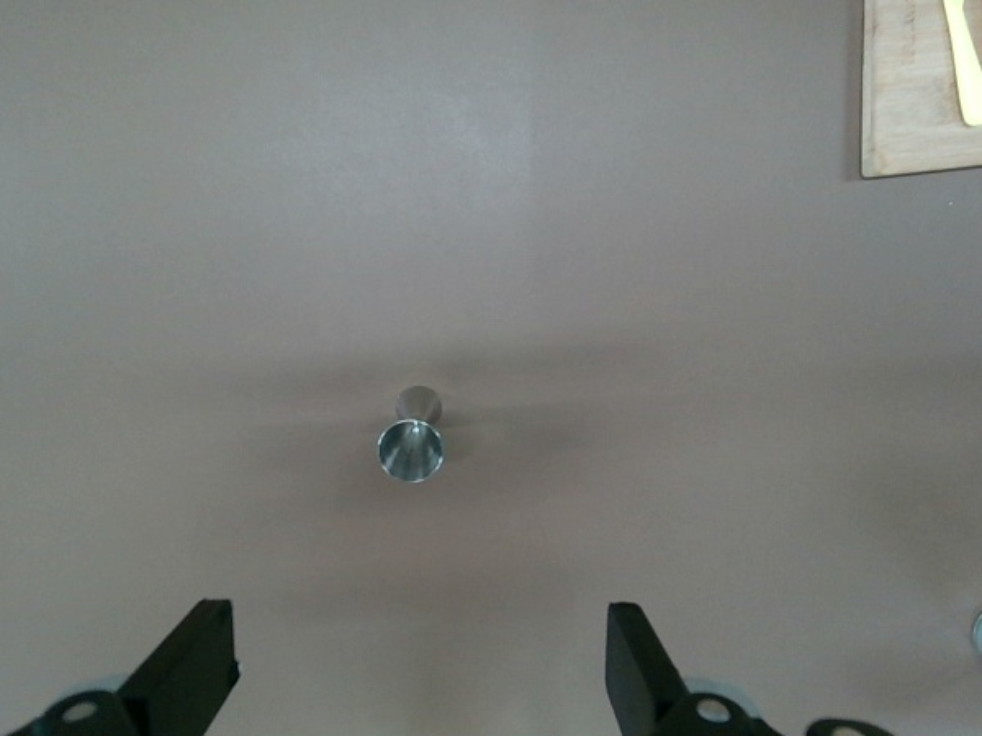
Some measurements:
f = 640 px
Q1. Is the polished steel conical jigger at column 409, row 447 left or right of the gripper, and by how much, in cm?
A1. 2.9 cm to the left, approximately.

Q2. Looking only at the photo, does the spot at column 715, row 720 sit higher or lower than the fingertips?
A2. In the photo, the spot at column 715, row 720 appears lower than the fingertips.

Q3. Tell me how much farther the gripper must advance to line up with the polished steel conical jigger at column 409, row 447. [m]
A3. 0.297 m along the approach axis.

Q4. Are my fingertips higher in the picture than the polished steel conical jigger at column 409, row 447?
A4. No.

